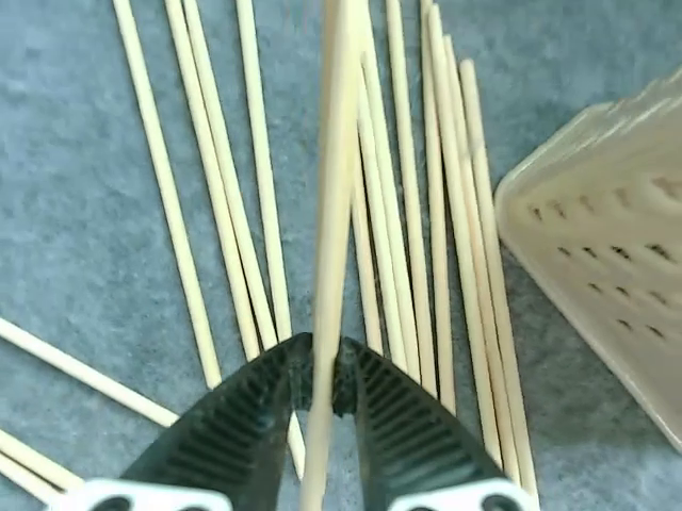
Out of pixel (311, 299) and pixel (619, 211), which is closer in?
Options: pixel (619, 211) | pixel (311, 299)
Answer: pixel (619, 211)
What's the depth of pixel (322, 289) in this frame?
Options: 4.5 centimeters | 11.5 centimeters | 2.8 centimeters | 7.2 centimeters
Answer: 11.5 centimeters
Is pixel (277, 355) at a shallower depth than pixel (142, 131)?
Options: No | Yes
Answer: Yes
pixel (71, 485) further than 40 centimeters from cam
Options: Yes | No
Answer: No
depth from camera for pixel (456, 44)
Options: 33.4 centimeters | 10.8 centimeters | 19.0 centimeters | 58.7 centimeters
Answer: 19.0 centimeters
